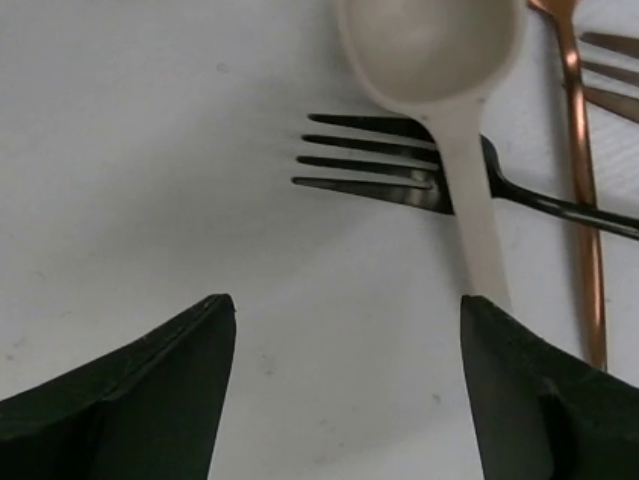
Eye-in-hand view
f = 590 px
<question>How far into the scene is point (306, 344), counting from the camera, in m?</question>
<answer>0.214 m.</answer>
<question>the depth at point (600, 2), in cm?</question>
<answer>15.7 cm.</answer>
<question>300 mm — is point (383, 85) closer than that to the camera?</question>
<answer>Yes.</answer>
